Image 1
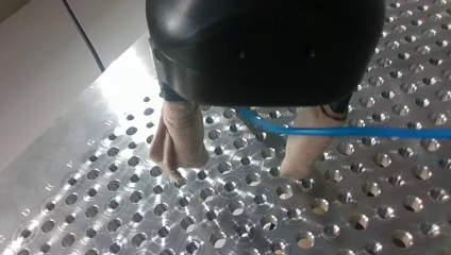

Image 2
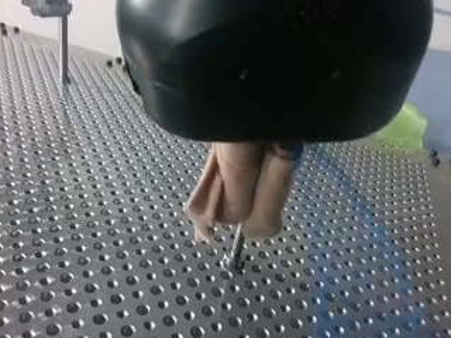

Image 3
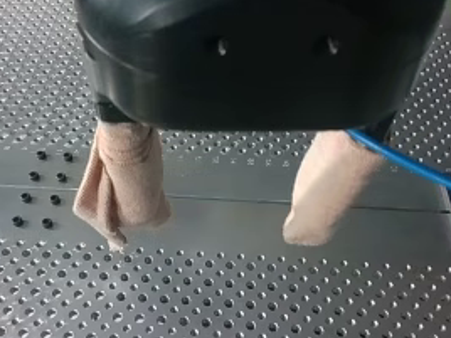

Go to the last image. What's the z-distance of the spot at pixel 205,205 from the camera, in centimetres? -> 53.7cm.
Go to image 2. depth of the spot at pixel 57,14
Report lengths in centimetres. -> 54.3cm.
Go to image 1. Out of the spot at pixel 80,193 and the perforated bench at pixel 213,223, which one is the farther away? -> The spot at pixel 80,193.
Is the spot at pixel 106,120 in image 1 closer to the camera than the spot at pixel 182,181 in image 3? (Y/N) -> Y.
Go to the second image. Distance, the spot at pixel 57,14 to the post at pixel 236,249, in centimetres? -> 39.5cm.
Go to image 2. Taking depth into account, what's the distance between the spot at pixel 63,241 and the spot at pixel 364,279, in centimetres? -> 24.5cm.
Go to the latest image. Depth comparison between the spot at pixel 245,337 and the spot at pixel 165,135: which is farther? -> The spot at pixel 165,135.
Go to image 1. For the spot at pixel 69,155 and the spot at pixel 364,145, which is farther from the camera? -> The spot at pixel 69,155.
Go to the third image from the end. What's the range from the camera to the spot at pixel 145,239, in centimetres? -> 18.1cm.
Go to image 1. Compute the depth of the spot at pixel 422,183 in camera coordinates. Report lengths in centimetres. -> 16.8cm.
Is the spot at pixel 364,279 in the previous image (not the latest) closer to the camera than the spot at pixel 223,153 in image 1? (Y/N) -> N.
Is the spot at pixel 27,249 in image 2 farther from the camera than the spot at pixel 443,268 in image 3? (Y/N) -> N.
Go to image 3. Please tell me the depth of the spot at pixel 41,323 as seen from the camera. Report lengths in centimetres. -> 45.1cm.
